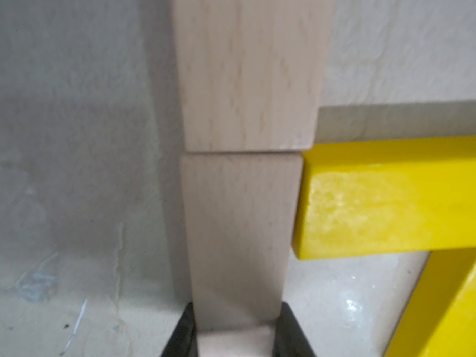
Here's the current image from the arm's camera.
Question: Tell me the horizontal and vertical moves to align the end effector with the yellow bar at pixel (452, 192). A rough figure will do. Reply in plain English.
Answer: The planar move that aligns the end effector with the yellow bar at pixel (452, 192) is 0.05 meters to the right and 0.06 meters up.

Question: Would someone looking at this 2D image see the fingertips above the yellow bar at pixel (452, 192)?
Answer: No.

